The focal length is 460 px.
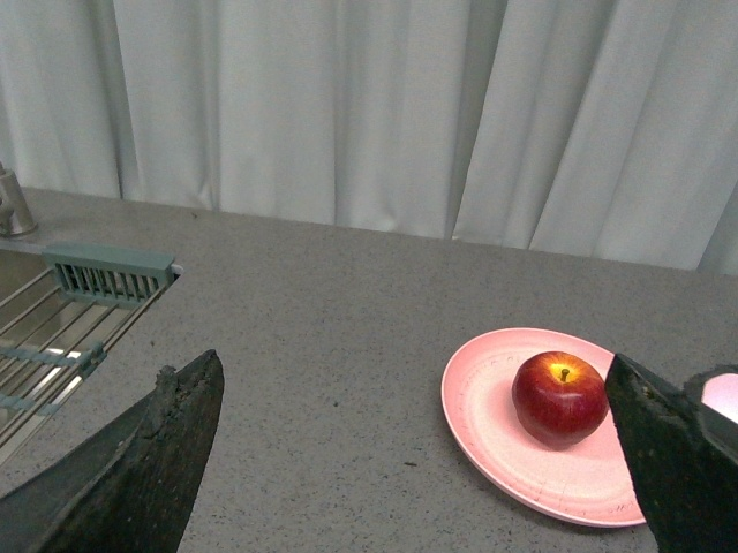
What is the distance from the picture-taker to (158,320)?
1.821ft

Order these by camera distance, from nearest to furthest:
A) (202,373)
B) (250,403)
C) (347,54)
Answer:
(202,373), (250,403), (347,54)

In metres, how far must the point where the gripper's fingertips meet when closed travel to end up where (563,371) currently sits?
0.346

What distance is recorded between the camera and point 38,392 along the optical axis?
513 mm

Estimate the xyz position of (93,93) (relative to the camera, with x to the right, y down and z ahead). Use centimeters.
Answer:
(-44.3, -30.6, 73.6)

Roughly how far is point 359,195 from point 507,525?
21.25 inches

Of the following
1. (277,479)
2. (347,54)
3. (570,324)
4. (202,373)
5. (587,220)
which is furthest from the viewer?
(587,220)

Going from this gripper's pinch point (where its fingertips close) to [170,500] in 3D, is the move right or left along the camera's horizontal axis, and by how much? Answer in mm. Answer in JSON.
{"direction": "left", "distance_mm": 44}

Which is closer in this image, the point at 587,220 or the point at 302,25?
the point at 302,25

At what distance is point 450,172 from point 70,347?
0.578 metres

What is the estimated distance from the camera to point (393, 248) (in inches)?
29.08

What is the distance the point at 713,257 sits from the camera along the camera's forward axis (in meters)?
0.728

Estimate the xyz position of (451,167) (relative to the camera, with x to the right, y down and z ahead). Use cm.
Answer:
(12.8, -17.8, 70.7)

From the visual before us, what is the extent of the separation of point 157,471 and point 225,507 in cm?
33.2

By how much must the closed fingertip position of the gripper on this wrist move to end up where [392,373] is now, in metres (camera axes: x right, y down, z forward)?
(0.016, 0.079, 0.396)

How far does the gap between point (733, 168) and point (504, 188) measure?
1.014 ft

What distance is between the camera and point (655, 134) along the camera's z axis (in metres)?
0.633

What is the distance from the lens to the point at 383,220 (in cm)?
77.9

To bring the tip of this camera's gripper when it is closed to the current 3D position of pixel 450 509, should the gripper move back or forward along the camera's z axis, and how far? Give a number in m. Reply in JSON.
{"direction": "forward", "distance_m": 0.267}

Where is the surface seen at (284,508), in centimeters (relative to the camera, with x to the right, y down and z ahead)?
(-6.7, 17.8, 36.2)

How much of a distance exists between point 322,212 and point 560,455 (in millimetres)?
529

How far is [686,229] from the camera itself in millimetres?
696

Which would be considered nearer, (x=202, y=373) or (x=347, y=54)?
(x=202, y=373)

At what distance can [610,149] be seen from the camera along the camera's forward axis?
640 mm

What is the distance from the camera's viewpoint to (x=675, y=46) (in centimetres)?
57.5

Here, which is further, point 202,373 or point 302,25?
point 302,25

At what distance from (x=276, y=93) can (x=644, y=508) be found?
2.324 feet
